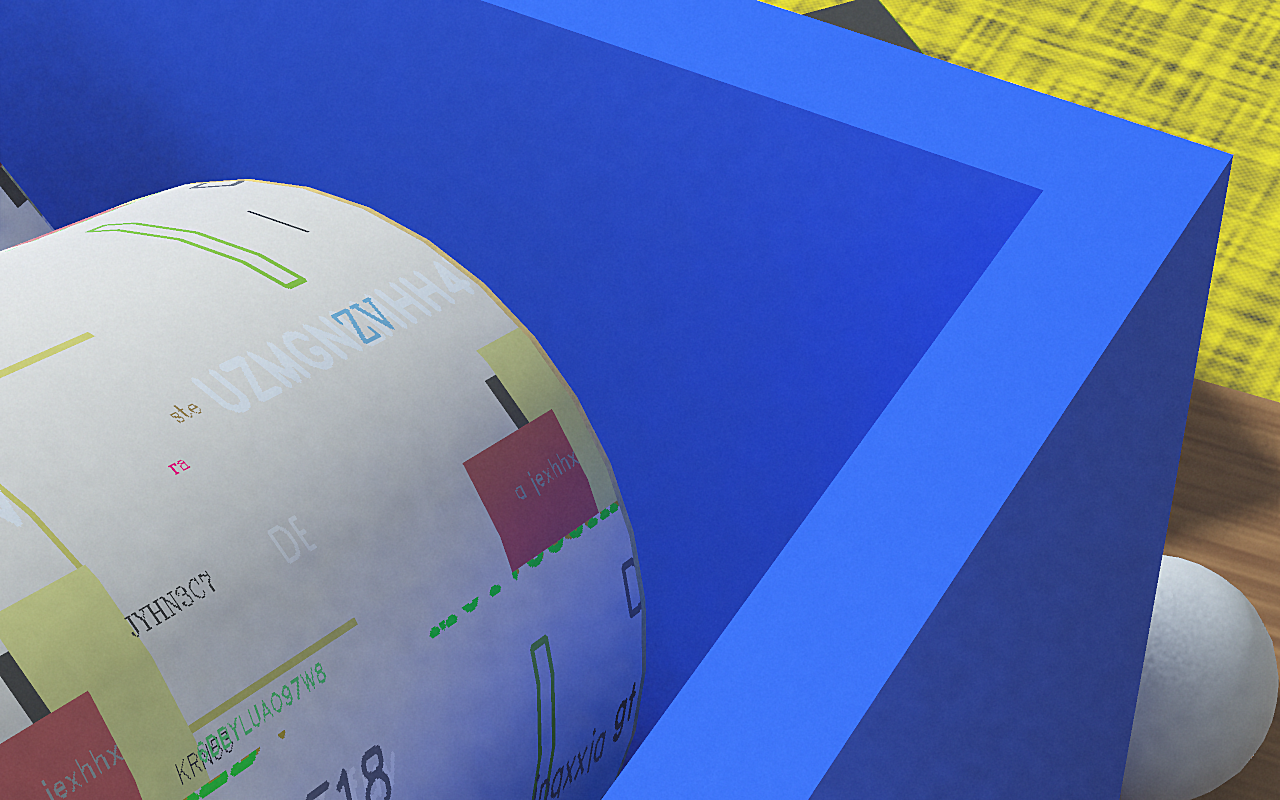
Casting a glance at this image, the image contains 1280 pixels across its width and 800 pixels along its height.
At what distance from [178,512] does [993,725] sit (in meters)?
0.083

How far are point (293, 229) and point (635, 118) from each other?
0.153 feet

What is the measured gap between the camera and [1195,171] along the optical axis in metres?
0.256

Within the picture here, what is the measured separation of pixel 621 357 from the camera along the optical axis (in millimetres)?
299

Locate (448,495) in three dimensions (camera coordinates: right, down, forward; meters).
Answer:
(-0.015, 0.008, 0.226)

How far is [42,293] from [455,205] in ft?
0.268

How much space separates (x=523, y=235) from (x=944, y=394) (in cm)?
7.2

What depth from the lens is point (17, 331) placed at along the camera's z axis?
214mm

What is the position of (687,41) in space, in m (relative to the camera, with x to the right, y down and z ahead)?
(0.005, -0.034, 0.271)

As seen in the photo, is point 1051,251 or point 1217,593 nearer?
point 1051,251

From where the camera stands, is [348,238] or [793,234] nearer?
[348,238]

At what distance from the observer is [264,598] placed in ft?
0.672

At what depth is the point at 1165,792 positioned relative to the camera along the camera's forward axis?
13.43 inches

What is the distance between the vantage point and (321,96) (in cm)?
29.7

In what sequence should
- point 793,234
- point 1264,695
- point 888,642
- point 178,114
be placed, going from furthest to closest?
point 1264,695, point 178,114, point 793,234, point 888,642

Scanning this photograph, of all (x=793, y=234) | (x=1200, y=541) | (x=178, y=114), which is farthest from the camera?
(x=1200, y=541)

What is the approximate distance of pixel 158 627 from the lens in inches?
7.71

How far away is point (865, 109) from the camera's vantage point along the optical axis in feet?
0.863

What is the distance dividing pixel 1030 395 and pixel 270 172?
0.107 metres

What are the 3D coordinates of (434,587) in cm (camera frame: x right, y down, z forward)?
(-1.6, 1.5, 22.0)

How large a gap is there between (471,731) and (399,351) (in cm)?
3.2

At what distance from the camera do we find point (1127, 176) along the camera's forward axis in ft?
0.839
